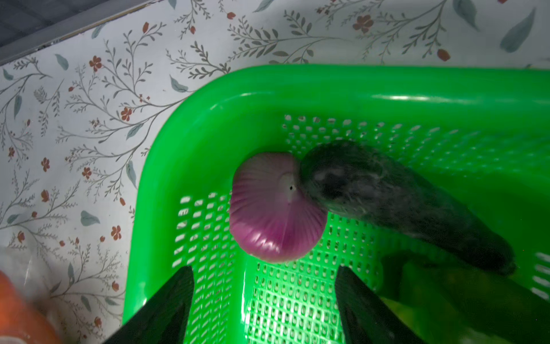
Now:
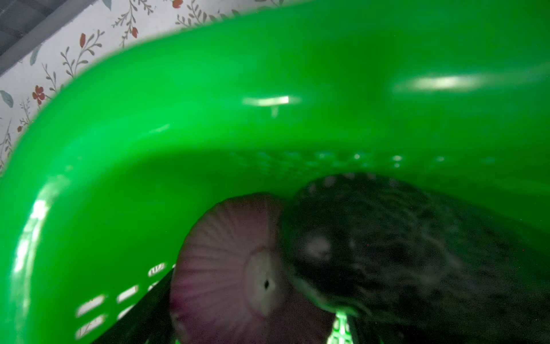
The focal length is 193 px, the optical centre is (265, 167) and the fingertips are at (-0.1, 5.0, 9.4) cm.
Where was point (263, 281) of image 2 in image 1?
[289, 186]
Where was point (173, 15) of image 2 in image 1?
[226, 23]
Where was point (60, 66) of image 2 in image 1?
[121, 44]
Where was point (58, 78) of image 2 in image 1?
[117, 53]
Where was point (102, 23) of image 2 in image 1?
[166, 18]
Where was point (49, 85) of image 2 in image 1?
[107, 57]
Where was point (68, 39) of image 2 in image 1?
[132, 23]
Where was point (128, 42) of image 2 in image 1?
[186, 36]
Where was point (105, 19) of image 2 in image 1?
[169, 15]
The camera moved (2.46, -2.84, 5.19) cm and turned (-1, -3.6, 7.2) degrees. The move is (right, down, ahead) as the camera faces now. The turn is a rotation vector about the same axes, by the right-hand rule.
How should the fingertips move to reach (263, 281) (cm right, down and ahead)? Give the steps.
In image 1: (289, 186)
Lens distortion: small
Corrected for the turn = (289, 186) rotated by (1, 3.6, -7.2) degrees = (303, 179)
Shift in y = 179 - 281 = -102 px
Pixels from centre = 179 - 167 = 12 px
Depth = (focal length × move down - pixels from centre × move ahead) / shift = (193 × (-2.84) - 12 × 5.19) / (-102) = (-548.12 - 62.28) / (-102) = -610.4 / (-102) = 6.0 cm
Right of the camera ≈ -0.1 cm
Down from the camera ≈ 3.3 cm
Offset = (right, down, depth) - fingertips = (-0.1, 3.3, 6.0) - (-0.1, 5.0, 9.4) = (0.0, -1.7, -3.4) cm
If I closed now, would that point be between the fingertips? no
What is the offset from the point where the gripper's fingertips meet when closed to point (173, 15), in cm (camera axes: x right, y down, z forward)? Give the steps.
In image 1: (226, 23)
Lens distortion: small
Corrected for the turn = (226, 23) rotated by (1, 3.6, -7.2) degrees = (220, 25)
Shift in x = 220 - 173 = 47 px
Pixels from centre = 220 - 265 = -45 px
Depth = (focal length × move right - pixels from centre × move ahead) / shift = (193 × 2.46 - (-45) × 5.19) / 47 = (474.78 - (-233.55)) / 47 = 708.33 / 47 = 15.1 cm
Right of the camera ≈ -7.2 cm
Down from the camera ≈ -11.2 cm
Offset = (right, down, depth) - fingertips = (-7.2, -11.2, 15.1) - (-0.1, 5.0, 9.4) = (-7.1, -16.2, 5.7) cm
If I closed now, would that point be between the fingertips? no
